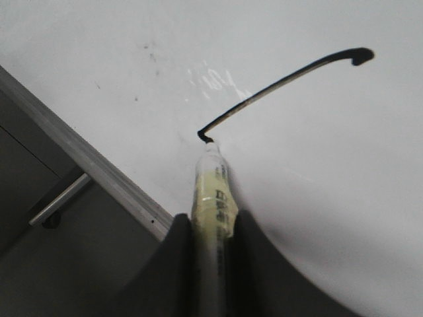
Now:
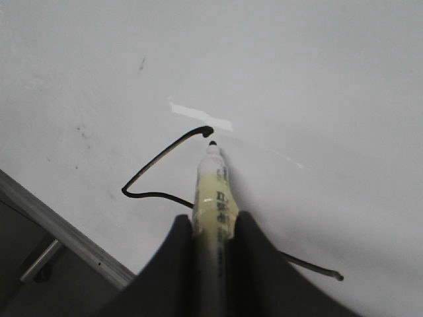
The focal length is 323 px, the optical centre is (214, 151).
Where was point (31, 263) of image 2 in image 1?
[41, 208]
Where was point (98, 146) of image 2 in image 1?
[170, 73]
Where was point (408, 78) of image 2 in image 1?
out of view
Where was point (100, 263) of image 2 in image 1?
[153, 220]
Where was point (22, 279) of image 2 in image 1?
[30, 223]
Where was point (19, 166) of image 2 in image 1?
[58, 91]
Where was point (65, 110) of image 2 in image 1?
[129, 22]
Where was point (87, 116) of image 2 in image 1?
[160, 31]
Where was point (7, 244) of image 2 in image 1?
[19, 186]
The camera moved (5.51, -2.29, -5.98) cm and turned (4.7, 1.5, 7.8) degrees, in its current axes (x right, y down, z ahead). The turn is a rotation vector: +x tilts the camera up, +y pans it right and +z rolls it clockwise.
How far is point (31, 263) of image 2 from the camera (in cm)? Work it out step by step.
Same point in image 1: (41, 208)
Lens distortion: small
Corrected for the turn = (41, 208) rotated by (-4.7, -1.5, -7.8) degrees = (38, 261)
Shift in x = 38 - 31 = 7 px, too small to triangulate
Depth ≈ 121.6 cm
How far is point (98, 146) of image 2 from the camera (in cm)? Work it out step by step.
Same point in image 1: (170, 73)
Lens distortion: small
Corrected for the turn = (170, 73) rotated by (-4.7, -1.5, -7.8) degrees = (154, 107)
Shift in x = 154 - 98 = 56 px
Pixels from centre = 154 - 214 = -60 px
Depth = (focal length * move right - pixels from centre * move ahead) / shift = (323 * 5.51 - (-60) * (-5.98)) / 56 = (1779.73 - 358.8) / 56 = 1420.93 / 56 = 25.4 cm
